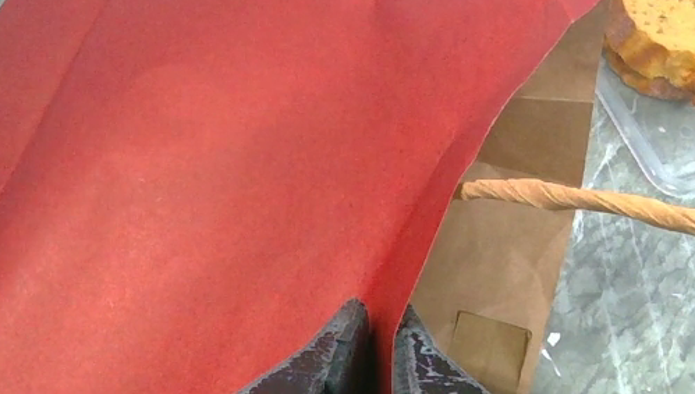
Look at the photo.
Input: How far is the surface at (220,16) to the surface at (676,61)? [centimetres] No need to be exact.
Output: Straight line: 29 centimetres.
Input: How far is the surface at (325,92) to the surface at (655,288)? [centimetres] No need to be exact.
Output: Straight line: 26 centimetres.
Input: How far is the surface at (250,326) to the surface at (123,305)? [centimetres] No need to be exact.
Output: Straight line: 4 centimetres.
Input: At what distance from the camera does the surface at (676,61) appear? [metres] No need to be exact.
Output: 0.38 metres.
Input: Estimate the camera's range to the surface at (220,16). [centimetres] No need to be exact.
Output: Roughly 25 centimetres.
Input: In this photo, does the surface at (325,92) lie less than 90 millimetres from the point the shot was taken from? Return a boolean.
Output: false
